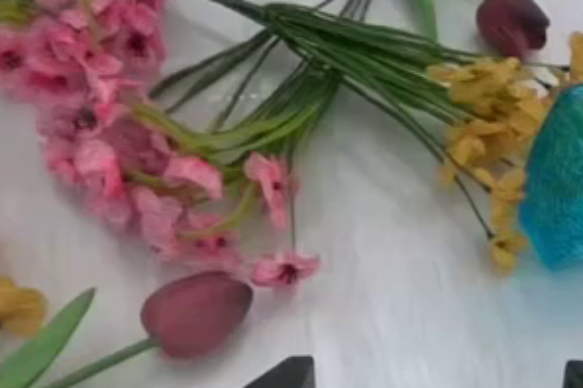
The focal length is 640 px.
Question: Can I get the width of the dark tulip at (x=195, y=308) in cm?
Answer: 4.1 cm

Question: For this image, determine the depth of the dark tulip at (x=195, y=308). Use cm.
Answer: 25.9 cm

